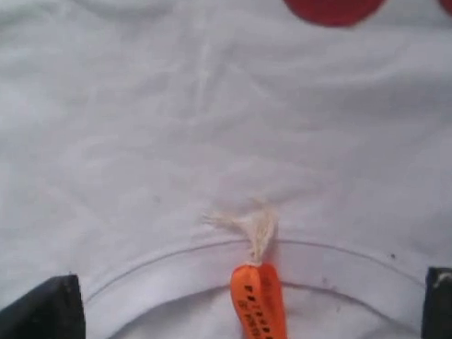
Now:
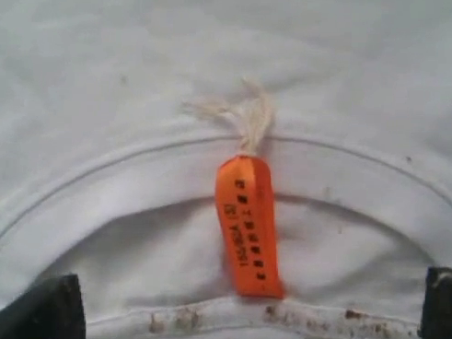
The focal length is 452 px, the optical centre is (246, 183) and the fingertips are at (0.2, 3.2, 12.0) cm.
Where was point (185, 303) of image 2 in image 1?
out of view
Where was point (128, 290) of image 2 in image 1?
out of view
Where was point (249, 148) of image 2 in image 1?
[256, 258]
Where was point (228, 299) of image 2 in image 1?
out of view
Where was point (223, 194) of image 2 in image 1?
[237, 293]
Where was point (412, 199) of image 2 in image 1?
[396, 288]
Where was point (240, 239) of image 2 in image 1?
[253, 323]
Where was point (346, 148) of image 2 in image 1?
[339, 248]
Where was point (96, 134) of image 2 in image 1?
[139, 240]
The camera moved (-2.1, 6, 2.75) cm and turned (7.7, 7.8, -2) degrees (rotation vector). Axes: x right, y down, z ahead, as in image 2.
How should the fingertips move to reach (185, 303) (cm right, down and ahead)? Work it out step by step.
Same point in image 1: out of view, so can't triangulate
Depth by eye ~ 15.2 cm
Right of the camera = (x - centre x) * depth / focal length = (185 - 246) * 15.2 / 452 = -2.1 cm
Down from the camera = (y - centre y) * depth / focal length = (303 - 183) * 15.2 / 452 = 4.0 cm
Offset = (right, down, depth) - fingertips = (-2.1, 4.0, 15.2) - (0.2, 3.2, 12.0) = (-2.3, 0.8, 3.2) cm
Would the fingertips close on that exact spot? no
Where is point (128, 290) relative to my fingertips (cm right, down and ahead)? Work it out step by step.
Same point in image 1: out of view, so can't triangulate
Depth by eye ~ 15.1 cm
Right of the camera = (x - centre x) * depth / focal length = (128 - 246) * 15.1 / 452 = -3.9 cm
Down from the camera = (y - centre y) * depth / focal length = (290 - 183) * 15.1 / 452 = 3.6 cm
Offset = (right, down, depth) - fingertips = (-3.9, 3.6, 15.1) - (0.2, 3.2, 12.0) = (-4.1, 0.4, 3.1) cm
Would the fingertips close on that exact spot? no
